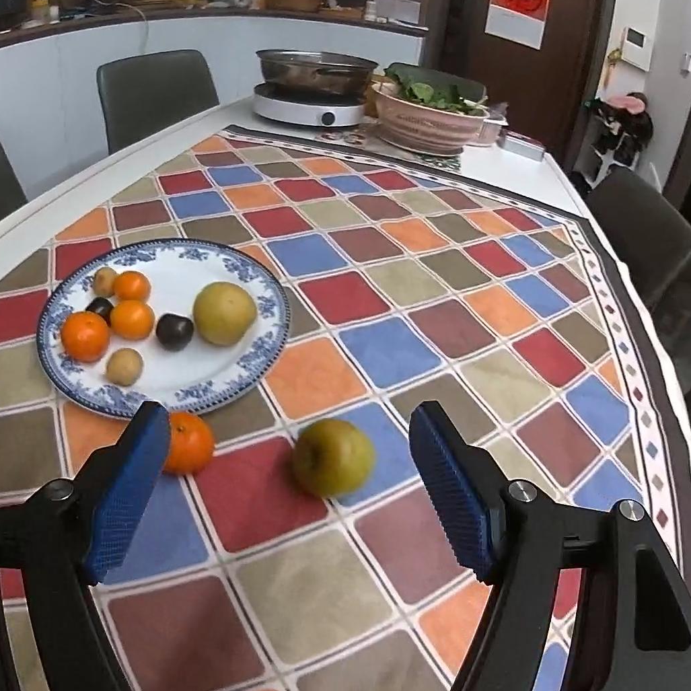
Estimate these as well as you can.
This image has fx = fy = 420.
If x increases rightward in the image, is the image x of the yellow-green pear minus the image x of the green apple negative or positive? Negative
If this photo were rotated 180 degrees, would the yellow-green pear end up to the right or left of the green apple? Right
